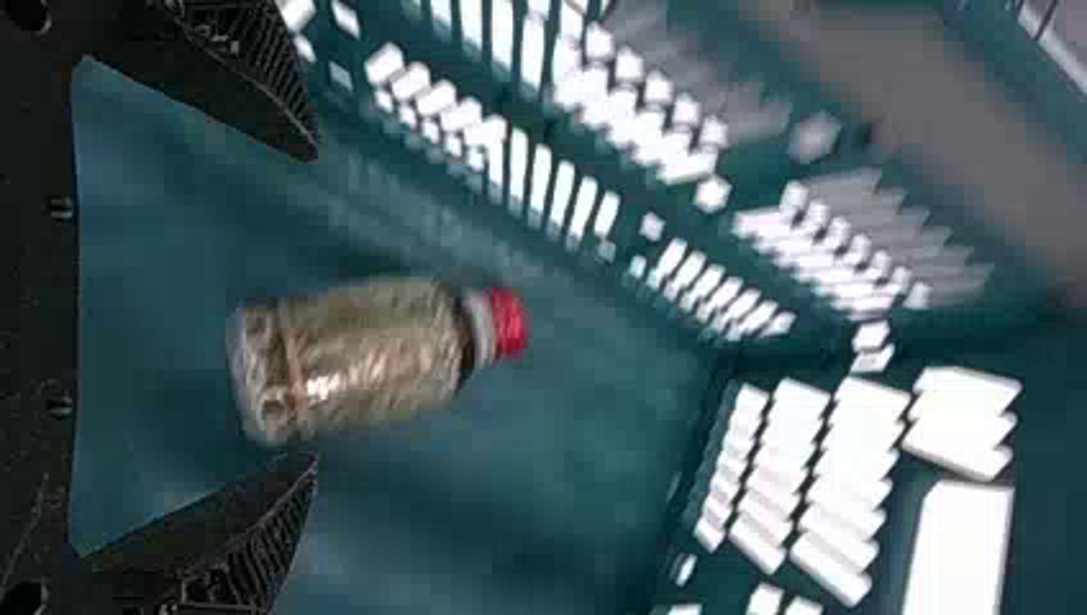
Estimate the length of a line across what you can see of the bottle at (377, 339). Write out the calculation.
Real size ≈ 6.5 cm
Endpoints: (367, 283), (393, 419)
Size in the image = sqrt((393 - 367)^2 + (419 - 283)^2) = 138 px
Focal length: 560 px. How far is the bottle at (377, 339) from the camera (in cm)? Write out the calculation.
Distance = focal length * real size / size in the image = 560 * 6.5 / 138 = 26.4 cm
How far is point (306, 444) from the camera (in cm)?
29.1
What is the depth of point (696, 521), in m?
0.346
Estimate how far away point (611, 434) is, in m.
0.353
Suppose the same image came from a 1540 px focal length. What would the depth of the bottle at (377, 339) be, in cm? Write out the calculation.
Distance = focal length * real size / size in the image = 1540 * 6.5 / 138 = 72.5 cm
